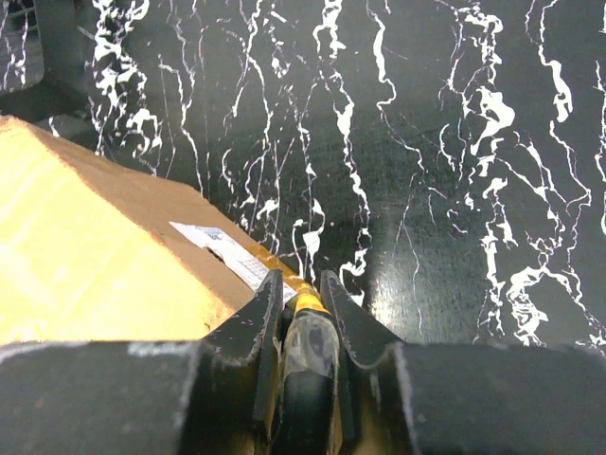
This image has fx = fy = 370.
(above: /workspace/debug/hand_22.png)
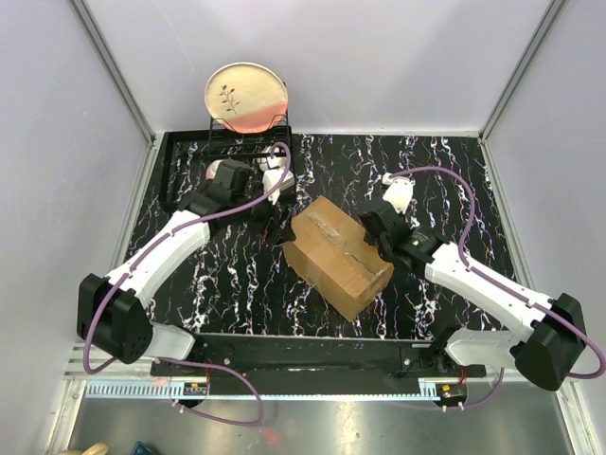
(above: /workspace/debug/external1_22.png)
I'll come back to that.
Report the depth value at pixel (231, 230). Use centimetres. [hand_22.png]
Approximately 28.5 centimeters
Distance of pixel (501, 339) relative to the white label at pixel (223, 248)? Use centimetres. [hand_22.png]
Approximately 23.1 centimeters
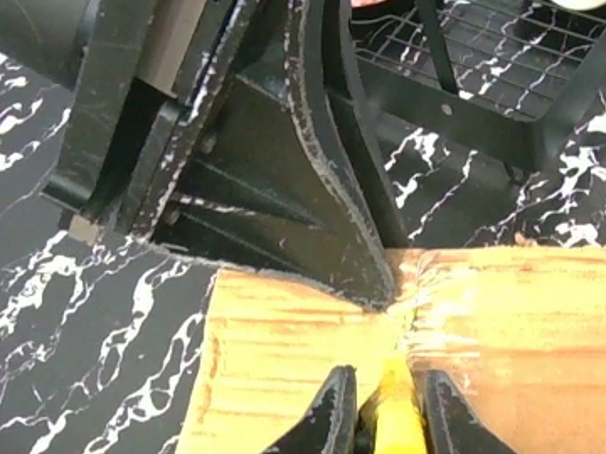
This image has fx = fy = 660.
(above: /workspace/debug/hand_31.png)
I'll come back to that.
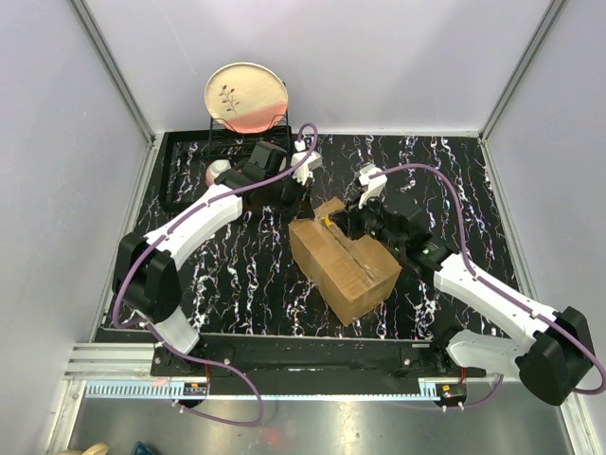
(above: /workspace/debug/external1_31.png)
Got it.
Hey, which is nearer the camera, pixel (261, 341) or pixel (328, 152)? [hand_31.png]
Pixel (328, 152)
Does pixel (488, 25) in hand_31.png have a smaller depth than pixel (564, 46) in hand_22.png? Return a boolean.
False
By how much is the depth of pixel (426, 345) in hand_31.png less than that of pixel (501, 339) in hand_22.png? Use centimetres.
9.8 centimeters
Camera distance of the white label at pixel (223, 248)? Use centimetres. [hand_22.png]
Approximately 21.0 centimeters
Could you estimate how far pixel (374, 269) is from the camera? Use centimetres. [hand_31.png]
Approximately 19.9 centimeters
